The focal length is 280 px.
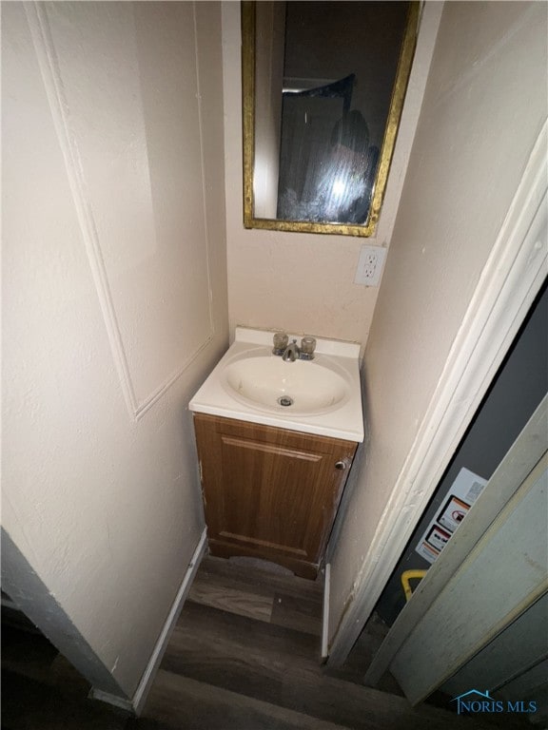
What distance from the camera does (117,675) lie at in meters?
0.75

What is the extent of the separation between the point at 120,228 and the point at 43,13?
255 millimetres

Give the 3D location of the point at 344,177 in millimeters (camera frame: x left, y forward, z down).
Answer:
(-229, 907, -607)

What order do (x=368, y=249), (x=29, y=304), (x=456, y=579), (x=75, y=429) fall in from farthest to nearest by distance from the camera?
(x=368, y=249) > (x=456, y=579) > (x=75, y=429) > (x=29, y=304)

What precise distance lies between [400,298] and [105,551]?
93 cm

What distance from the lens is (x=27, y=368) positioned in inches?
15.3

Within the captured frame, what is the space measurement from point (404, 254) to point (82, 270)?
760 mm

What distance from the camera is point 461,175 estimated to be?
48 centimetres

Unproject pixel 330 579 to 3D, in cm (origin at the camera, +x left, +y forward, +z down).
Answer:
(-22, 111, 85)

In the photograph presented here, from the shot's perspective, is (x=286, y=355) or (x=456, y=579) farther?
(x=286, y=355)

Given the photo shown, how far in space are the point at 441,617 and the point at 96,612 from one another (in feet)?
2.61

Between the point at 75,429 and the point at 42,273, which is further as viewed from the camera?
the point at 75,429

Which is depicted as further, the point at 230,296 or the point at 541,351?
the point at 230,296

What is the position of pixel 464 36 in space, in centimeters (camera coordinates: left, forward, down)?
(-37, 55, -65)

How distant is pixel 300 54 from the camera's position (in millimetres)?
803

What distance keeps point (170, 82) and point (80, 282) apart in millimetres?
512

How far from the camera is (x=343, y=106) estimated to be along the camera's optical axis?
0.83 meters

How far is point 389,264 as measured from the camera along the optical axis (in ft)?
3.11

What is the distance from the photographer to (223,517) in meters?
1.10

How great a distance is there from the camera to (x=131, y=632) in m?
0.78

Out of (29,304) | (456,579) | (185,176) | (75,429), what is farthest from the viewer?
(185,176)

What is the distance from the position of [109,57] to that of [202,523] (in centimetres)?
143

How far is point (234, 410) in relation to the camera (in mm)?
834
